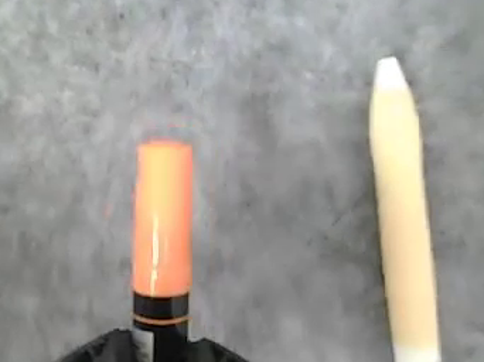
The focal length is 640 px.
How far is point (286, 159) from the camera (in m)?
0.15
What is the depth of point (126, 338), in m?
0.12
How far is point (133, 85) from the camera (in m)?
0.15
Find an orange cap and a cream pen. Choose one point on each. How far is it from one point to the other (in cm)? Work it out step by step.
Orange cap: at (163, 217), depth ≈ 11.5 cm
Cream pen: at (409, 280), depth ≈ 15.0 cm
Difference in the image plane ≈ 5.7 cm
Depth difference = 15.0 − 11.5 = 3.5 cm
Straight-line distance = √(difference in the image plane² + depth difference²) = √(5.7² + 3.5²) = 6.7 cm
